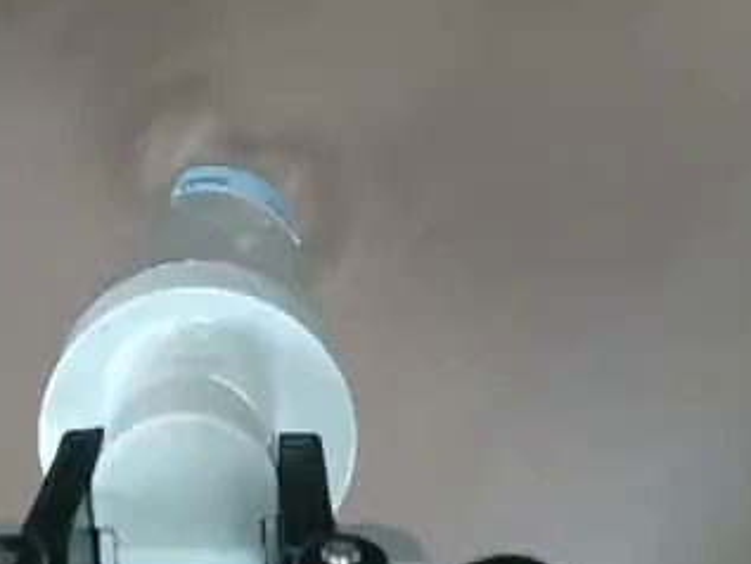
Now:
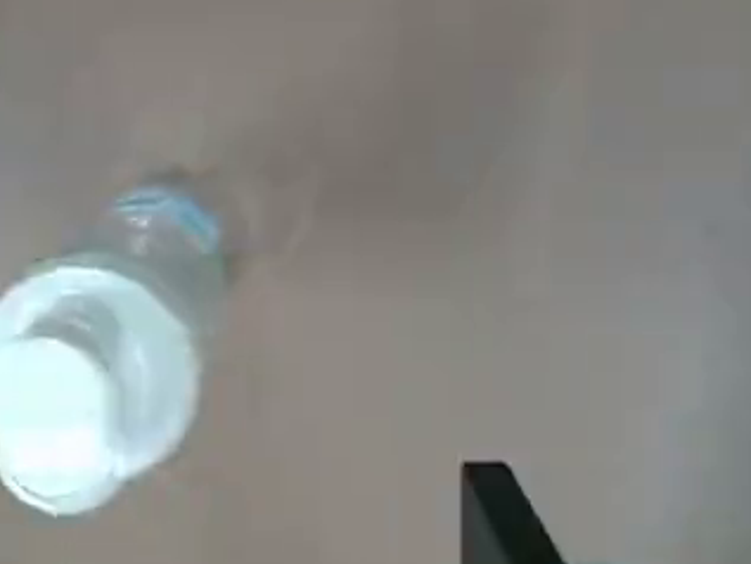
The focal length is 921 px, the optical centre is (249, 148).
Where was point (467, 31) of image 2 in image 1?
[552, 199]
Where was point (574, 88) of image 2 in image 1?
[628, 300]
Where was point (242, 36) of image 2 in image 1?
[328, 104]
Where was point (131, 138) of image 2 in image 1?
[168, 157]
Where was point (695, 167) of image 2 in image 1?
[706, 425]
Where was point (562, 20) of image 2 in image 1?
[647, 228]
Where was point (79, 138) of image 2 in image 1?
[114, 133]
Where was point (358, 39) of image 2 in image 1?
[443, 159]
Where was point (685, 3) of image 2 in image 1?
out of view
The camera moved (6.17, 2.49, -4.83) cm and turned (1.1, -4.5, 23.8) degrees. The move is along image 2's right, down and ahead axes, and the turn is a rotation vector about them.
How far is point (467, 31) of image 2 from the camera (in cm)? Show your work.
In image 1: (552, 199)
Lens distortion: small
With the camera's turn undone = (552, 199) rotated by (-1.1, 4.5, -23.8) degrees = (631, 72)
Disparity in x = 631 - 467 = 164 px
Pixels from centre = 631 - 249 = 382 px
Depth = (focal length * move right - pixels from centre * move ahead) / disparity = (921 * 6.17 - 382 * (-4.83)) / 164 = (5682.57 - (-1845.06)) / 164 = 7527.63 / 164 = 45.9 cm
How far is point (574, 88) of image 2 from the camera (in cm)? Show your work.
In image 1: (628, 300)
Lens distortion: small
With the camera's turn undone = (628, 300) rotated by (-1.1, 4.5, -23.8) degrees = (749, 136)
Disparity in x = 749 - 574 = 175 px
Pixels from centre = 749 - 249 = 500 px
Depth = (focal length * move right - pixels from centre * move ahead) / disparity = (921 * 6.17 - 500 * (-4.83)) / 175 = (5682.57 - (-2415)) / 175 = 8097.57 / 175 = 46.3 cm
